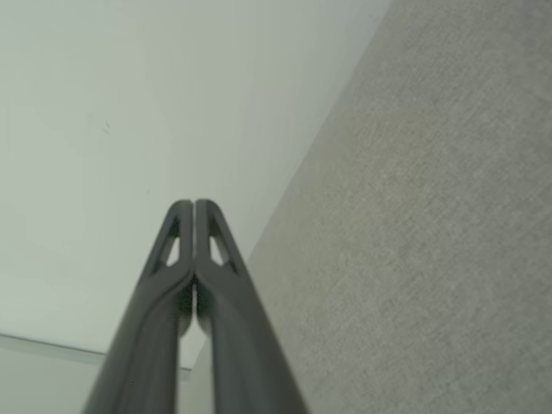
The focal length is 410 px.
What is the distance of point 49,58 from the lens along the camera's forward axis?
0.532 m

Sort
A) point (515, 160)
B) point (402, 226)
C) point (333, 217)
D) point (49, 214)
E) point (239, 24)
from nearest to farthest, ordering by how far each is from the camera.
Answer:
point (515, 160), point (402, 226), point (333, 217), point (239, 24), point (49, 214)

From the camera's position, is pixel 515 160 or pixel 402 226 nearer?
pixel 515 160

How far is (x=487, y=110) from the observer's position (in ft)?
0.755

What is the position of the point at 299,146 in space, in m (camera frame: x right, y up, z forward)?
(0.035, 0.097, 0.668)

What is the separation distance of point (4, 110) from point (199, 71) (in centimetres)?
31.7

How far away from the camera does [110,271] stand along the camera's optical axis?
80.3 centimetres

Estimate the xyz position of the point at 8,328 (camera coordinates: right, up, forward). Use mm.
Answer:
(-622, -292, 869)

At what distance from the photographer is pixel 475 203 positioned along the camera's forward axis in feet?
0.730

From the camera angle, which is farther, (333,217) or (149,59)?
(149,59)

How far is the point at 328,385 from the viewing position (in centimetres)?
29.6

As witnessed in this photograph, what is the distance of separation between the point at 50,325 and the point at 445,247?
92.1cm

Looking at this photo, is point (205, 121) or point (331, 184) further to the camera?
point (205, 121)

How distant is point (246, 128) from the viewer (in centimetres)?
64.0

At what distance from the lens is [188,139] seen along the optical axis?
64.0 cm

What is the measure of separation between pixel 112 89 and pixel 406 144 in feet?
1.489

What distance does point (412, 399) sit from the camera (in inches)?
9.01

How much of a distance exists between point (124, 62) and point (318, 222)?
0.379 meters

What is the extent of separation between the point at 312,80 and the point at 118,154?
32.8 centimetres

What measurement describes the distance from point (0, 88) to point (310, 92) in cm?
47.0

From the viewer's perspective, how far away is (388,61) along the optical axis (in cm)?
33.8

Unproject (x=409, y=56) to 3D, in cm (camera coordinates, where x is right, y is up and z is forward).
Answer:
(9.4, 10.8, 31.2)

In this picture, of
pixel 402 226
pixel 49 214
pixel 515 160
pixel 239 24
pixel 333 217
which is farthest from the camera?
pixel 49 214
